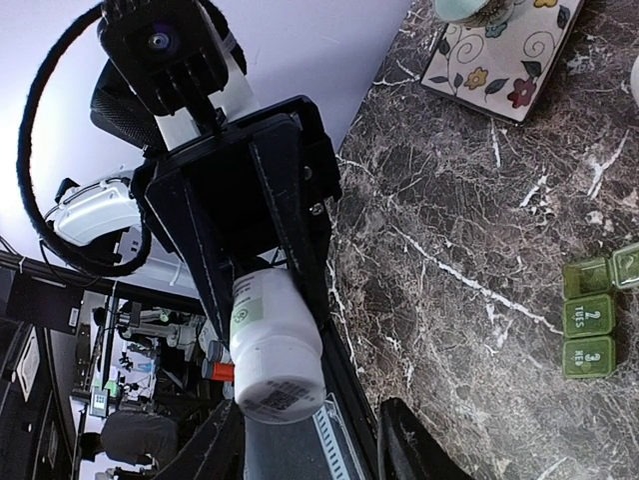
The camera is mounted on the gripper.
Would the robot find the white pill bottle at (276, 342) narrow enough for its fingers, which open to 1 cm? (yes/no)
No

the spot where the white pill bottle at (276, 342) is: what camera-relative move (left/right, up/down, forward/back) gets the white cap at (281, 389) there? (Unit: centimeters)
0.2 left; 1.1 up; 0.6 forward

